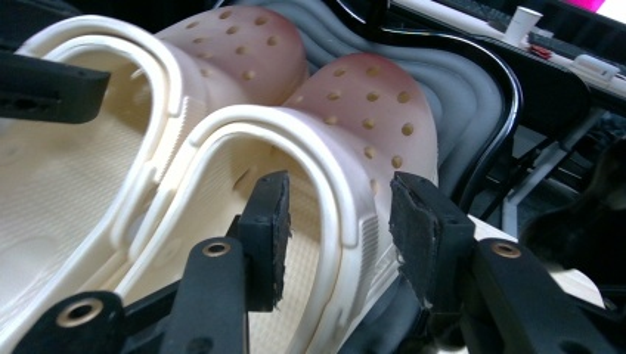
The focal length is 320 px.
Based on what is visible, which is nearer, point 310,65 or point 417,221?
point 417,221

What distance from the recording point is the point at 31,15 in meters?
0.140

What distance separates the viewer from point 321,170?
0.296 ft

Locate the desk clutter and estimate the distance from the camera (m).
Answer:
(545, 37), 1.205 m

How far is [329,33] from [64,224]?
24.0cm

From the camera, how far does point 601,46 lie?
131.2 cm

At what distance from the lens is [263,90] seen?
0.186m

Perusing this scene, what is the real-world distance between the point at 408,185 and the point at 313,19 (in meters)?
0.244

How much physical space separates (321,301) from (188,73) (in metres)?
0.103

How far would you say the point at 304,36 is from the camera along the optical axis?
28.2 cm

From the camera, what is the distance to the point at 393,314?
7.40 inches

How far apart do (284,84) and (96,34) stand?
0.318 ft

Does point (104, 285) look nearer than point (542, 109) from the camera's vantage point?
Yes

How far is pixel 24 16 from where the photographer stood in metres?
0.139

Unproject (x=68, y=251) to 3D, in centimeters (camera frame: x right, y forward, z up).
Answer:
(-11.6, 15.2, -3.6)

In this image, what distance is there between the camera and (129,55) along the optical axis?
0.130 meters

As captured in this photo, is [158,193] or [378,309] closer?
[158,193]

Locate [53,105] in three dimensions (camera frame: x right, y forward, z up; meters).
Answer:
(-0.097, 0.119, 0.027)
